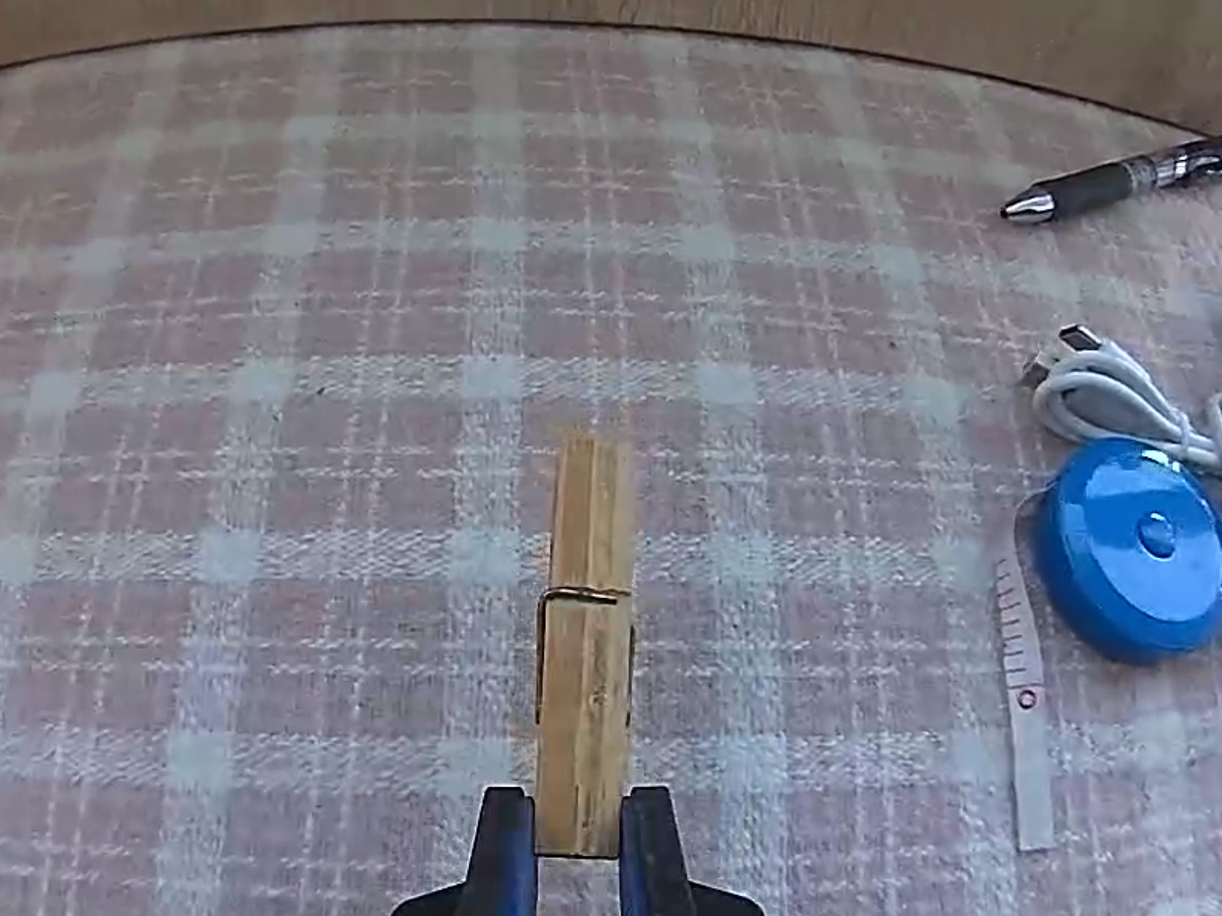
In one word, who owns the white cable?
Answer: Unknown
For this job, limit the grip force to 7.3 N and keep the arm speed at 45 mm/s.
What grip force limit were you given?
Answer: The grip force limit is 7.3 N.
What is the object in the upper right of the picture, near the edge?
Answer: It is a pen with a dark grip and a silver tip.
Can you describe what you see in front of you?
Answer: My gripper is at the bottom of the view, with a wooden clothespin between its jaws. Below it is a pink and white plaid cloth, with a brown surface beyond its curved edge. On the right are a pen, a coiled white cable and a blue tape measure with its end pulled out.
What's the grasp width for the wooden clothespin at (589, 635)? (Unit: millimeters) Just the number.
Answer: 13
